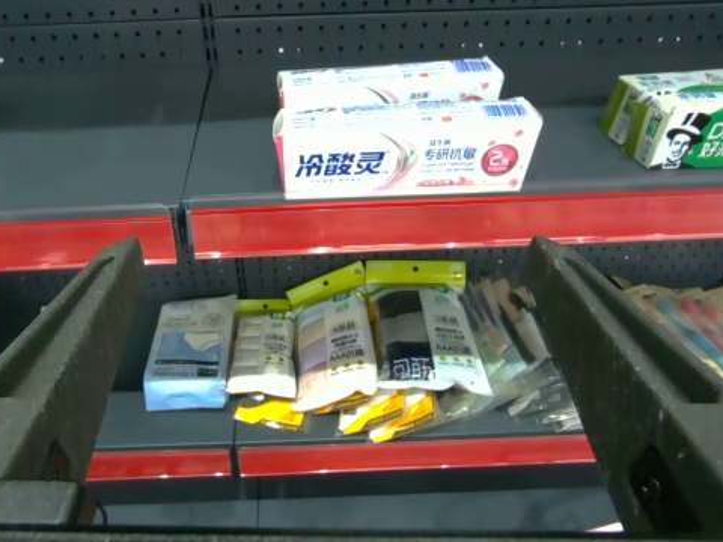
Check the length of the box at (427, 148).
approximately 18.2 cm
